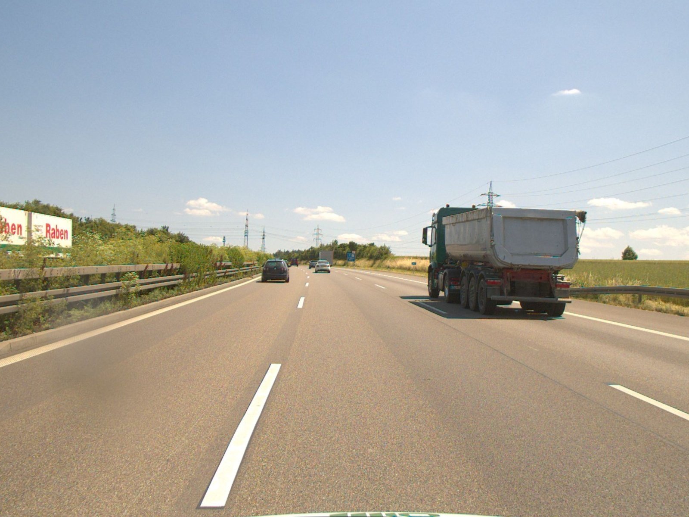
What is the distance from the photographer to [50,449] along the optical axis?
5569mm

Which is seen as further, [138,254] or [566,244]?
[138,254]

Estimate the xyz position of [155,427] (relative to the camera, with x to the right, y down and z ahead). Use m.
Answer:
(-1.71, 1.45, 6.29)

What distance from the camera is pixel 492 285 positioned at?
772 inches

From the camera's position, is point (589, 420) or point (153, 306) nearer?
point (589, 420)

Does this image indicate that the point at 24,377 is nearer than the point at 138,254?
Yes

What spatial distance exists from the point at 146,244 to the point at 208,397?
2178 cm

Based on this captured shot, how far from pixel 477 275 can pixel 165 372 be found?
46.7 feet

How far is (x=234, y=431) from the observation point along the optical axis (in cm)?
618

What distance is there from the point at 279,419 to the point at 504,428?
2120mm

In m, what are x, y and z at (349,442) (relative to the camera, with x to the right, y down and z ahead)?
(0.04, 1.47, 5.84)

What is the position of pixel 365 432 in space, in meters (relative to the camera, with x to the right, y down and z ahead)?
(0.18, 1.46, 6.11)

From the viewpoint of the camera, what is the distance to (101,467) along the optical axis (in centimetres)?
515

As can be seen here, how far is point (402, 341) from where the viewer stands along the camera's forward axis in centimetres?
1289

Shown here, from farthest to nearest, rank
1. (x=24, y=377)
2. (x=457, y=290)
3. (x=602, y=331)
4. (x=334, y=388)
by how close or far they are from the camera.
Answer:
1. (x=457, y=290)
2. (x=602, y=331)
3. (x=24, y=377)
4. (x=334, y=388)

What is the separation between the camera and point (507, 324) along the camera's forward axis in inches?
663

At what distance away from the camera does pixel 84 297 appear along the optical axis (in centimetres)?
1598

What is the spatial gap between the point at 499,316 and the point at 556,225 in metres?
2.84

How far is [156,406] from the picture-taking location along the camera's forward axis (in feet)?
23.7

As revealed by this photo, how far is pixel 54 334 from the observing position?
1274cm

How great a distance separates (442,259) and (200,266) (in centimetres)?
1088

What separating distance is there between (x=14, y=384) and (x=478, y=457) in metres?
5.89

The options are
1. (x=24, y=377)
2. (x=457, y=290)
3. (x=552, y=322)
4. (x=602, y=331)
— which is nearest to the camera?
(x=24, y=377)
